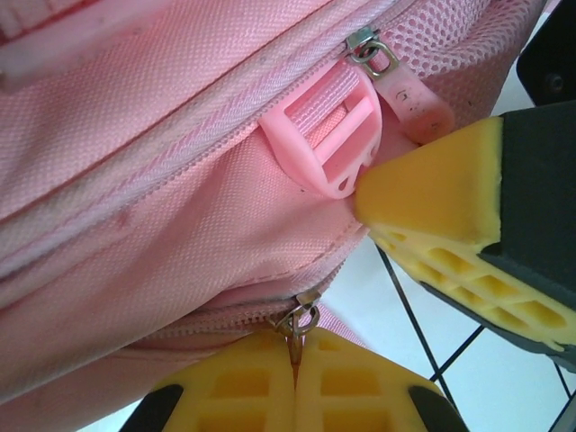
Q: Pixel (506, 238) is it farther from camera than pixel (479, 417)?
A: no
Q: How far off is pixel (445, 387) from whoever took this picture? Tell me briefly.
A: I'd say 21.0 centimeters.
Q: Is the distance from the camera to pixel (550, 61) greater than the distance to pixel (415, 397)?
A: yes
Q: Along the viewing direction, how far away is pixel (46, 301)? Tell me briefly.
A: Estimated at 6.5 centimeters.
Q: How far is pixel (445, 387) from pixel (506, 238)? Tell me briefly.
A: Close to 17.4 centimeters.
